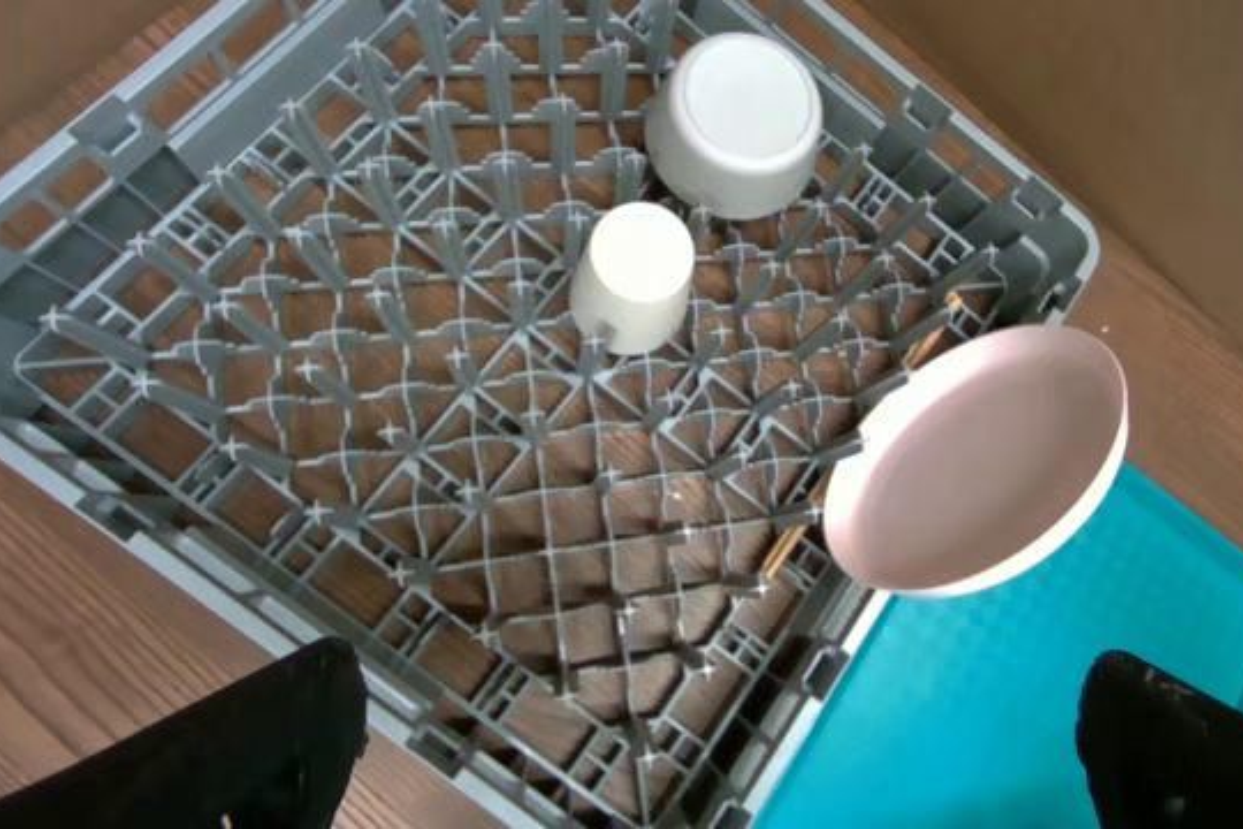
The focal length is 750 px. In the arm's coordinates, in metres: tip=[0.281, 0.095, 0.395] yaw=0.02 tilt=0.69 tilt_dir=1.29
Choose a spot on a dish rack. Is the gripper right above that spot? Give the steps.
Dish rack: pixel (551, 625)
Spot straight below the gripper: (572, 586)
Gap right in the picture ≈ -0.012 m
Gap up in the picture ≈ -0.024 m
Picture right, in the arm's axes = (cos(yaw), sin(yaw)) = (cos(0.02), sin(0.02)) = (1.000, 0.020)
Picture up, in the arm's axes = (-sin(yaw), cos(yaw)) = (-0.020, 1.000)
Move = gap right × picture right + gap up × picture up = -0.012 × (1.000, 0.020) + (-0.024) × (-0.020, 1.000) = (-0.012, -0.024) m
Goal = tip + move = (0.281, 0.095) + (-0.012, -0.024) = (0.269, 0.071) m
Distance to move = √((-0.012)² + (-0.024)²) = 0.027 m
Lined up (within 0.02 m)? 0.027 ≥ 0.02, so no
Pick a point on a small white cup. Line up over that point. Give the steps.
Small white cup: pixel (735, 104)
Spot straight below the gripper: (572, 586)
Gap right in the picture ≈ 0.080 m
Gap up in the picture ≈ 0.290 m
Picture right, in the arm's axes = (cos(yaw), sin(yaw)) = (cos(0.02), sin(0.02)) = (1.000, 0.020)
Picture up, in the arm's axes = (-sin(yaw), cos(yaw)) = (-0.020, 1.000)
Move = gap right × picture right + gap up × picture up = 0.080 × (1.000, 0.020) + 0.290 × (-0.020, 1.000) = (0.074, 0.292) m
Goal = tip + move = (0.281, 0.095) + (0.074, 0.292) = (0.355, 0.387) m
Distance to move = √(0.074² + 0.292²) = 0.301 m
Lined up before moving (within 0.02 m)? 0.301 ≥ 0.02, so no
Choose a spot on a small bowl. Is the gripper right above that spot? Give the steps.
Small bowl: pixel (977, 482)
Spot straight below the gripper: (572, 586)
Gap right in the picture ≈ 0.211 m
Gap up in the picture ≈ 0.061 m
Picture right, in the arm's axes = (cos(yaw), sin(yaw)) = (cos(0.02), sin(0.02)) = (1.000, 0.020)
Picture up, in the arm's axes = (-sin(yaw), cos(yaw)) = (-0.020, 1.000)
Move = gap right × picture right + gap up × picture up = 0.211 × (1.000, 0.020) + 0.061 × (-0.020, 1.000) = (0.210, 0.065) m
Goal = tip + move = (0.281, 0.095) + (0.210, 0.065) = (0.491, 0.160) m
Distance to move = √(0.210² + 0.065²) = 0.220 m
Lined up (within 0.02 m)? 0.220 ≥ 0.02, so no
